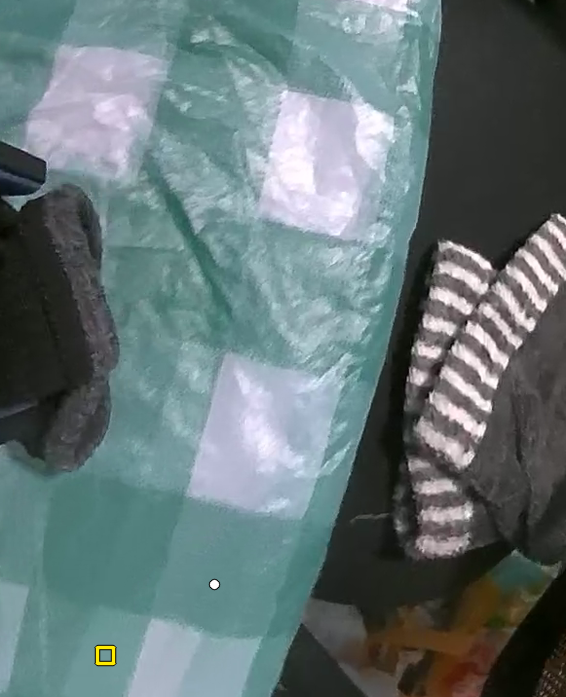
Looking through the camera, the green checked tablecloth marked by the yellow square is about 138 mm away.
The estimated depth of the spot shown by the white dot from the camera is 142 mm.
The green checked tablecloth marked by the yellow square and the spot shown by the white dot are 35 mm apart.
